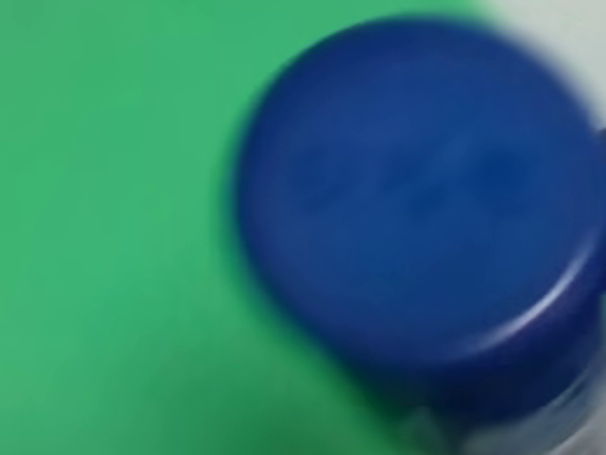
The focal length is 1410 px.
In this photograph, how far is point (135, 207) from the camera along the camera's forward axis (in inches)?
22.08

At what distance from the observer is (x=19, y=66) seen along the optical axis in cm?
55.5

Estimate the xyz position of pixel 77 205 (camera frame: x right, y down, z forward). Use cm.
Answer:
(-8.7, -0.9, 54.5)

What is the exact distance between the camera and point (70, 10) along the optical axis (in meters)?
0.581

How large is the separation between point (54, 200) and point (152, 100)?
2.84 inches

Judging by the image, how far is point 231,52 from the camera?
0.626 metres

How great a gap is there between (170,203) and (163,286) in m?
0.038

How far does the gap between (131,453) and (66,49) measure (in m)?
0.168

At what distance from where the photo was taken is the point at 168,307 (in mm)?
551

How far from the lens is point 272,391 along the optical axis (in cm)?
56.6

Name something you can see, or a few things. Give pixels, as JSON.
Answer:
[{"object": "blue cap", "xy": [428, 186]}]

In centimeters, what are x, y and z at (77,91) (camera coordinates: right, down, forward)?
(-9.1, -5.5, 56.7)

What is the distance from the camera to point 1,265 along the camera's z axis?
1.687 feet

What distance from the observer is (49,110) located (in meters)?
0.554
